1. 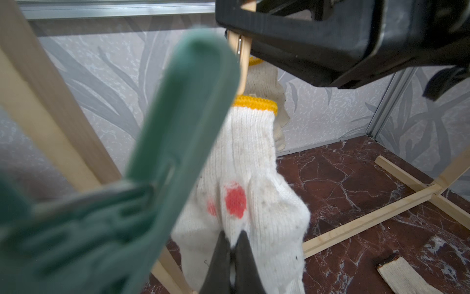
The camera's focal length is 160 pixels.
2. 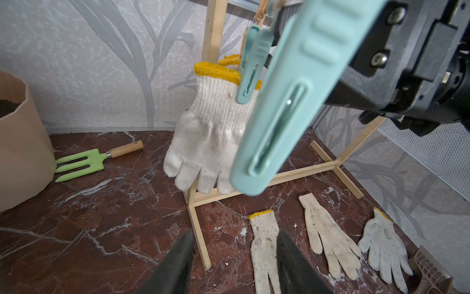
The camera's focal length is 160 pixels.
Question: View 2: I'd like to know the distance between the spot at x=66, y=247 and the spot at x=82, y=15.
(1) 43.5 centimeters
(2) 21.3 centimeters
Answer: 1

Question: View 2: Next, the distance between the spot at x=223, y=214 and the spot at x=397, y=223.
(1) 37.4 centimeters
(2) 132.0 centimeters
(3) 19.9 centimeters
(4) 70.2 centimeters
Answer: 4

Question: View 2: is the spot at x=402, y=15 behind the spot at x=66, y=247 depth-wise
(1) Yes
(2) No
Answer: 2

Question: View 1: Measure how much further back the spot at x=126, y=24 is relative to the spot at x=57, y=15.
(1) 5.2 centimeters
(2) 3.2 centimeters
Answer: 1

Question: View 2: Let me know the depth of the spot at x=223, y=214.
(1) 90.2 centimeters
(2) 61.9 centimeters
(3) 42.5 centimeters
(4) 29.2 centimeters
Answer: 3

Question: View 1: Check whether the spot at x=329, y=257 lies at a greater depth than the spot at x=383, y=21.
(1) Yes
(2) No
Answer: 1

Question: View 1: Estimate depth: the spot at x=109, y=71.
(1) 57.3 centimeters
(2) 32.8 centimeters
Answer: 2

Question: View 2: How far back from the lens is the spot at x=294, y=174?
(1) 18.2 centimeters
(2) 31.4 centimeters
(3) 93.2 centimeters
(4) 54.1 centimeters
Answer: 4

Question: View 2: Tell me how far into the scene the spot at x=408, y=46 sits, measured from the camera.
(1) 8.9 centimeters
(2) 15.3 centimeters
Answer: 1

